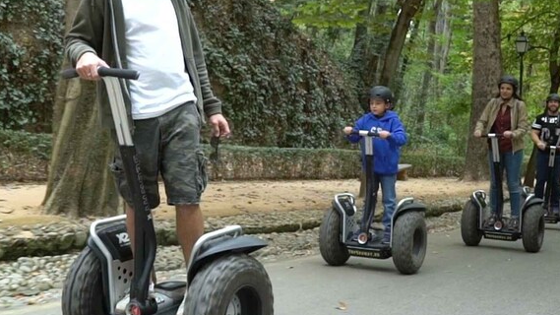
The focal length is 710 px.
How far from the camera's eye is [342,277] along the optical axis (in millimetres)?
6894

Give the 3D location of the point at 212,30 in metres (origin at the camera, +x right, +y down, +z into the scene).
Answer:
(-1.99, -3.73, 20.69)

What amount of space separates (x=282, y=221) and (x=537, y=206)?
134 inches

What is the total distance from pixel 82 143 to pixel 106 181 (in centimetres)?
55

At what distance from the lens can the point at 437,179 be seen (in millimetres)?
26014

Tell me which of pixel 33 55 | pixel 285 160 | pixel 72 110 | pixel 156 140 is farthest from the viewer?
pixel 285 160

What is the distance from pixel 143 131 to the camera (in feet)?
11.9

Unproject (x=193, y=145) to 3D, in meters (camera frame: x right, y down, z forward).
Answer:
(-0.45, -0.06, 3.67)

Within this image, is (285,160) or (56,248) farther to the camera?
(285,160)

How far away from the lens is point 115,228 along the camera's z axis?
3.83 m

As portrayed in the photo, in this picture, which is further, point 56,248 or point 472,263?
point 472,263

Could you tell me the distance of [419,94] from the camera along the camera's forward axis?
37769mm

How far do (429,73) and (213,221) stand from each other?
29.7 meters

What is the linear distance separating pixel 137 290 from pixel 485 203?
288 inches

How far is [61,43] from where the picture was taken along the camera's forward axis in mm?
15351

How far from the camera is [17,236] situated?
663cm

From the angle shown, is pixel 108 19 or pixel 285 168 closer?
pixel 108 19

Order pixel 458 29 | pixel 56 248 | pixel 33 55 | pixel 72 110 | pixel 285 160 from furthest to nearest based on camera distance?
pixel 458 29
pixel 285 160
pixel 33 55
pixel 72 110
pixel 56 248

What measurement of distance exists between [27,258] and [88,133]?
210cm

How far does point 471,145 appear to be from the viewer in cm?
2199

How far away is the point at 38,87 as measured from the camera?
48.7ft

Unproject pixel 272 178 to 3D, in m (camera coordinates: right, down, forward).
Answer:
(-0.22, 0.56, 19.05)

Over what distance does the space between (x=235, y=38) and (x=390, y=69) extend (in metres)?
8.00
